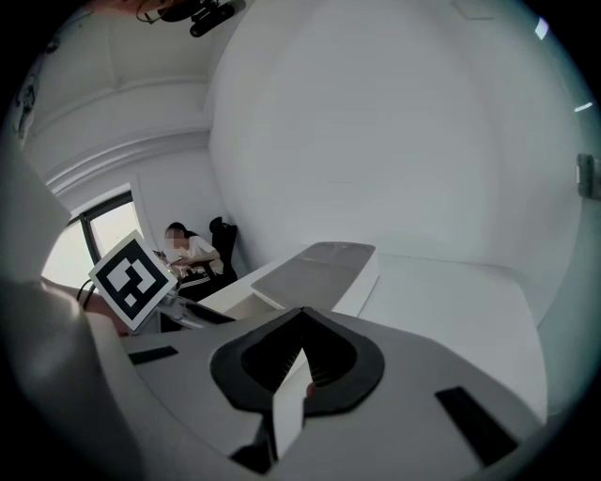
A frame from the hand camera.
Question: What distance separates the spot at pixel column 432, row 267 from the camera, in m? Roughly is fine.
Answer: Close to 0.30 m.

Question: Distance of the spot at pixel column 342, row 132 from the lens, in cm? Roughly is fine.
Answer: About 37 cm from the camera.

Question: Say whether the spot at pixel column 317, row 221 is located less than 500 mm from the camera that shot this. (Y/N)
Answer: N.

